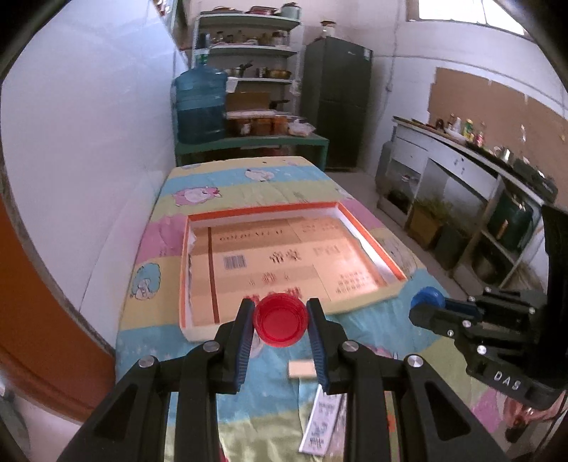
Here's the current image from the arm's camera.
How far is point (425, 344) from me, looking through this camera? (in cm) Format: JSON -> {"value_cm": 22.5}
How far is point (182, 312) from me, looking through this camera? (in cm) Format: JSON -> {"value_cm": 21.7}
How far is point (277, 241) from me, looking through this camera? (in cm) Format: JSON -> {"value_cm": 36.4}
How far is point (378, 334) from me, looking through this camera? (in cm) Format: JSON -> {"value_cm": 24.0}
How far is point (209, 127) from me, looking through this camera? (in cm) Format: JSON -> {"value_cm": 91.2}
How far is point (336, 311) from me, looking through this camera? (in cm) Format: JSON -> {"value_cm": 25.9}
